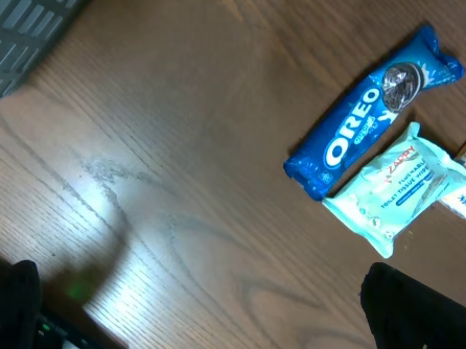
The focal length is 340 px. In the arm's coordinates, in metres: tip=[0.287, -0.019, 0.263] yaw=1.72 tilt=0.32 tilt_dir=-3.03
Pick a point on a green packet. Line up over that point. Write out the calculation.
Green packet: at (413, 175)
Where the gripper would land: (194, 158)
Offset right in the image ≈ 0.209 m
Offset up in the image ≈ -0.008 m
Image right, in the arm's axes = (cos(yaw), sin(yaw)) = (cos(1.72), sin(1.72)) = (-0.149, 0.989)
Image up, in the arm's axes = (-sin(yaw), cos(yaw)) = (-0.989, -0.149)
Move = offset right × image right + offset up × image up = 0.209 × (-0.149, 0.989) + (-0.008) × (-0.989, -0.149) = (-0.023, 0.208) m
Target = tip + move = (0.287, -0.019) + (-0.023, 0.208) = (0.264, 0.189) m
Length of the move = √((-0.023)² + 0.208²) = 0.209 m
Lined up before the move (within 0.02 m)? 0.209 ≥ 0.02, so no
